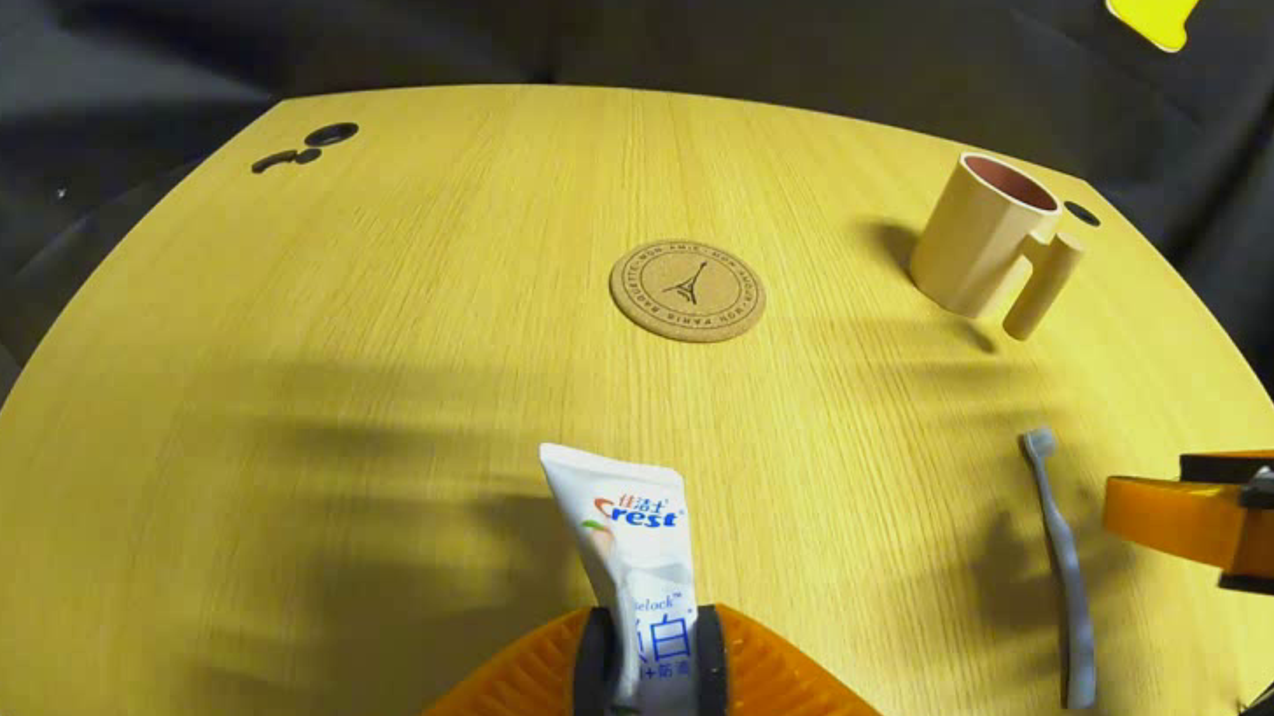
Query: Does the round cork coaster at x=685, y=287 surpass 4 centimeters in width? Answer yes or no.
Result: Yes
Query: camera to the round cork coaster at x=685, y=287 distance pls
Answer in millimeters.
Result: 322
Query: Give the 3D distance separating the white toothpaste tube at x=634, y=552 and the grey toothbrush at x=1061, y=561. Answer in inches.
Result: 10
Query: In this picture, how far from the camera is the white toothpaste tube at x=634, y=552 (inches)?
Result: 5
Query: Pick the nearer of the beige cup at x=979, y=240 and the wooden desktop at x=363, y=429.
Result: wooden desktop
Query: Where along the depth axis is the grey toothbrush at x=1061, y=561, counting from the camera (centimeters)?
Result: 22
